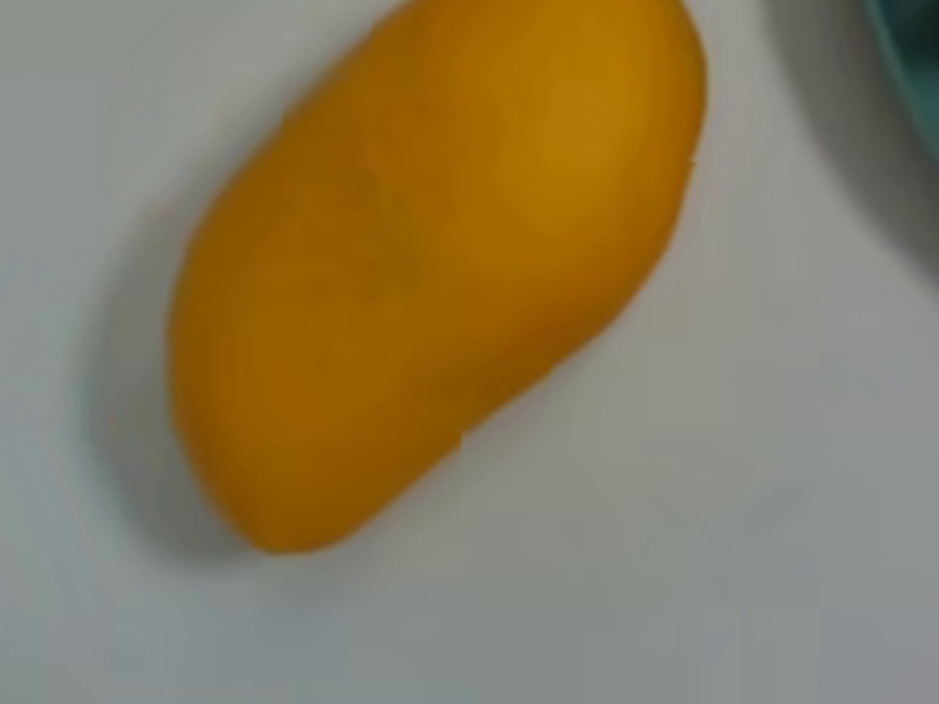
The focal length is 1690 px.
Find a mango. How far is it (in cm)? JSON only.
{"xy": [459, 210], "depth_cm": 28.8}
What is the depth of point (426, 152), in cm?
29.1
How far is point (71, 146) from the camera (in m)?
0.36
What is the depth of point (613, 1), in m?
0.29
